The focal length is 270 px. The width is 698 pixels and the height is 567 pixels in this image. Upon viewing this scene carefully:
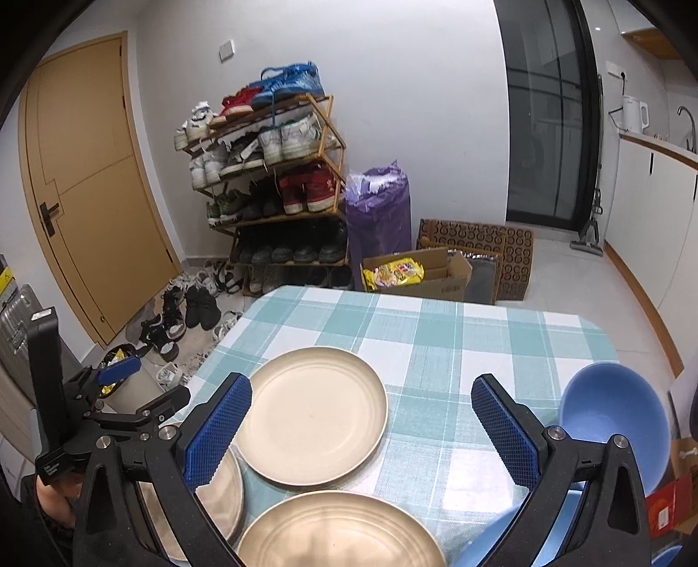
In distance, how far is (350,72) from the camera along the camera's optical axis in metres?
0.75

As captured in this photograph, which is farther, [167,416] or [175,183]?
[175,183]

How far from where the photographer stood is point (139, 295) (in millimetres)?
1434

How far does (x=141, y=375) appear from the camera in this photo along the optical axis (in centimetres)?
67.7

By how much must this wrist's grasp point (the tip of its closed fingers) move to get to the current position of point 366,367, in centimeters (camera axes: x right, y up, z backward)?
(0.5, -4.9, -20.5)

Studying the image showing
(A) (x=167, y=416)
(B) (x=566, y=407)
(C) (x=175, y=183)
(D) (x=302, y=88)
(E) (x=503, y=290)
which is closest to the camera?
(A) (x=167, y=416)

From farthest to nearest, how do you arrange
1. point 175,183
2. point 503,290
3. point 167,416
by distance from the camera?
point 175,183
point 503,290
point 167,416

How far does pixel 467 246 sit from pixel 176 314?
1.46m

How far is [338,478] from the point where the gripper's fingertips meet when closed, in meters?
0.20

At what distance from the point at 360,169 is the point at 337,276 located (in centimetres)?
47.2

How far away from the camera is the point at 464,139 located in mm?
814

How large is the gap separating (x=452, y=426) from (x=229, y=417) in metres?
0.27

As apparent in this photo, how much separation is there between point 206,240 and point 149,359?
3.050 ft

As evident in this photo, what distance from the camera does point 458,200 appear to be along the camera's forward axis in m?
0.98

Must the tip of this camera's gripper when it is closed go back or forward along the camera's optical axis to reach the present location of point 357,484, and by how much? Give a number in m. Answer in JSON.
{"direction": "forward", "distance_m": 0.109}

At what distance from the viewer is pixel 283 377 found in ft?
1.16

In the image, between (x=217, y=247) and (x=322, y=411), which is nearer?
(x=322, y=411)

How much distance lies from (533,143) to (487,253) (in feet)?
3.17

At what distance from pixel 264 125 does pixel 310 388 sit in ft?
3.58

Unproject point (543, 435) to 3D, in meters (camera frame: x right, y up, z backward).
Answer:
(0.057, -0.042, -0.061)

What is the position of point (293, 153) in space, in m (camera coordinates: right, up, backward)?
(-0.226, 0.488, -0.769)

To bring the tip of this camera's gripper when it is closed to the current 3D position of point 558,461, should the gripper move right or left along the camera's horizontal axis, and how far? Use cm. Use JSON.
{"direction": "right", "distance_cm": 5.4}

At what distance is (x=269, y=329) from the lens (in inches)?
17.97

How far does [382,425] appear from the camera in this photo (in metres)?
0.27

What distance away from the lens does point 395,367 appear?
1.179 feet

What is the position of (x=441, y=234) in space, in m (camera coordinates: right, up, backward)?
(0.323, 0.269, -1.033)

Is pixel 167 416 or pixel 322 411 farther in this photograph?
pixel 322 411
